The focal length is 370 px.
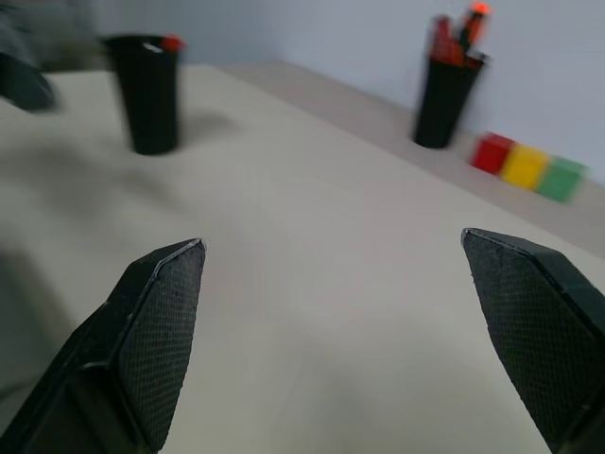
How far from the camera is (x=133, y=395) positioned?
0.060 meters

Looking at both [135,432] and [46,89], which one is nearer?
[135,432]

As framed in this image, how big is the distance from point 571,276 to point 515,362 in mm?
22

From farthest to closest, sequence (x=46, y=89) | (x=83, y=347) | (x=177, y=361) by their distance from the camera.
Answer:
(x=46, y=89) → (x=177, y=361) → (x=83, y=347)

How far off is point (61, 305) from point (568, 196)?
0.520 meters

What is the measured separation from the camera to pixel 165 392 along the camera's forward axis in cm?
7.1

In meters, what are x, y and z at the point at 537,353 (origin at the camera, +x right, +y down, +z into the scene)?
(0.045, 0.024, 0.070)

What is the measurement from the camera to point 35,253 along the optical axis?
11.28 inches

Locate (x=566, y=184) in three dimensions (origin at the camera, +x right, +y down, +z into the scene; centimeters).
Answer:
(31.1, -4.9, 42.9)

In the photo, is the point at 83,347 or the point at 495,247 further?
the point at 495,247

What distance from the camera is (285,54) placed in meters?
0.856

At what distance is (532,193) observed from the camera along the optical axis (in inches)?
17.66

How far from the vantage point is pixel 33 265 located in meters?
0.277

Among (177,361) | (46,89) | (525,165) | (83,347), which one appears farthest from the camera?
(525,165)

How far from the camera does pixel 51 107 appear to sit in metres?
0.226

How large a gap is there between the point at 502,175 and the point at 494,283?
1.468ft

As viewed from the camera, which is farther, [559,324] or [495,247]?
[495,247]

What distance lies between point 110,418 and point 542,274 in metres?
0.080

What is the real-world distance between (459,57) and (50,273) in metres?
0.511

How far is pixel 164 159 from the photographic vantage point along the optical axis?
426 millimetres

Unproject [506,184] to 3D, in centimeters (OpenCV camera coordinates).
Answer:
(25.7, -5.2, 46.0)

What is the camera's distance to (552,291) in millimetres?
67

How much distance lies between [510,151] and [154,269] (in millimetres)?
499
